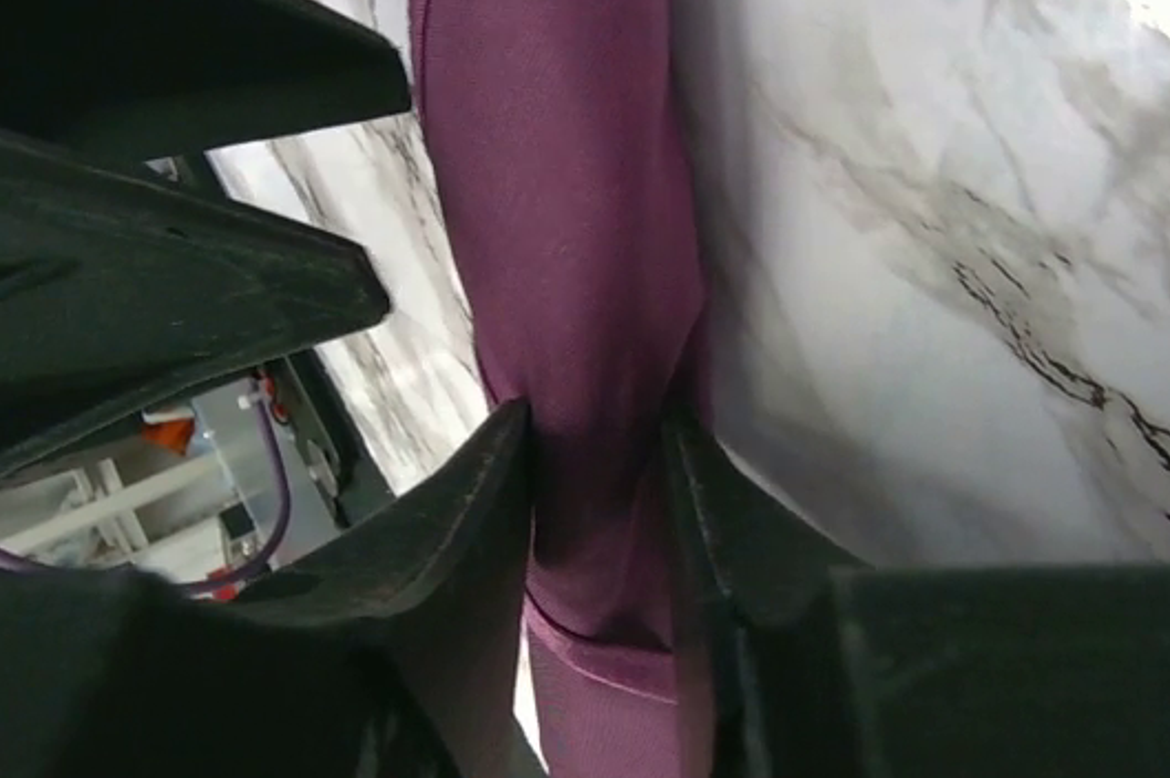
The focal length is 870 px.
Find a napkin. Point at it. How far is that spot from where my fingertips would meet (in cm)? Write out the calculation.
Where the fingertips would meet: at (598, 418), depth ≈ 14.9 cm
Napkin: at (562, 98), depth ≈ 11.0 cm
Ahead = object depth - fingertip depth = 11.0 - 14.9 = -3.9 cm
Right of the fingertips ≈ -0.3 cm
Down from the fingertips ≈ -4.6 cm
Straight-line distance = √(ahead² + right² + down²) = √((-3.9)² + (-0.3)² + (-4.6)²) = 6.0 cm
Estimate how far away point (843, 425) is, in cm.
12.4
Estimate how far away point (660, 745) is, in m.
0.17
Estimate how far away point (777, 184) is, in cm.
11.8
